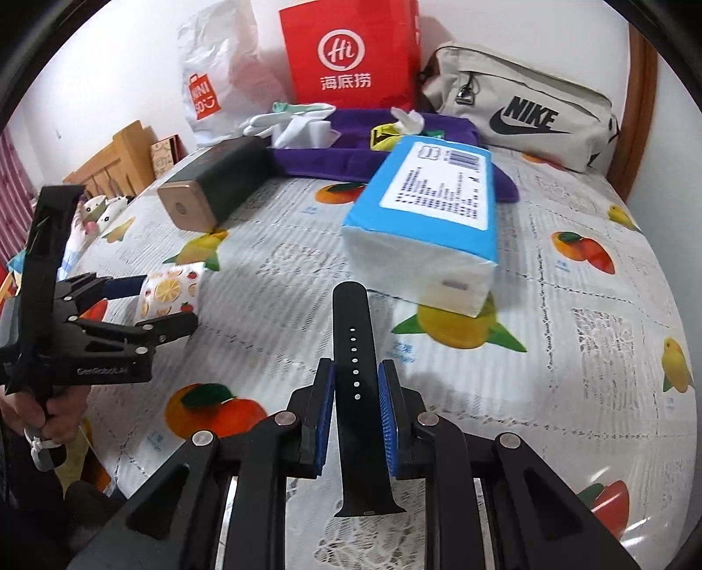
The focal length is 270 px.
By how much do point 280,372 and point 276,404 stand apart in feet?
0.068

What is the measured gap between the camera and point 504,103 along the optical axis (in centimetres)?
29.4

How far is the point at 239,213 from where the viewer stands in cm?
27.4

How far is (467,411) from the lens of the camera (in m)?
0.129

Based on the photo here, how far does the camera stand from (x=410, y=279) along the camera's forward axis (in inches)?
6.35

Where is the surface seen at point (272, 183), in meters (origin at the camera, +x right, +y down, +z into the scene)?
(-0.106, -0.145, 0.307)

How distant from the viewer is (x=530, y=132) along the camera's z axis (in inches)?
12.10

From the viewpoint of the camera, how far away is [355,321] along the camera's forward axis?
0.145 metres

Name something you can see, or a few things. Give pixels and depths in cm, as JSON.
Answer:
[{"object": "blue tissue pack", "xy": [421, 219], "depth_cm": 14.3}, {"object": "black watch strap", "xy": [353, 351], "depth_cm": 13.0}]

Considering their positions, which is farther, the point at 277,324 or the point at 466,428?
the point at 277,324

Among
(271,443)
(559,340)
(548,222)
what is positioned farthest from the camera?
(548,222)

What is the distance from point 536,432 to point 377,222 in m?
0.152

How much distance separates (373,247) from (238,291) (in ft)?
0.379

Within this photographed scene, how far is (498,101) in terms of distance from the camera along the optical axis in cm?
29.8

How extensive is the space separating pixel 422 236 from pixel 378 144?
0.692ft

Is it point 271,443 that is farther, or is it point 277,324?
point 277,324

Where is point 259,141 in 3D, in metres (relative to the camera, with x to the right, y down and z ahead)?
(-0.118, -0.191, 0.274)

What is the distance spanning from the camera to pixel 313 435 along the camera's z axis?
0.072 m
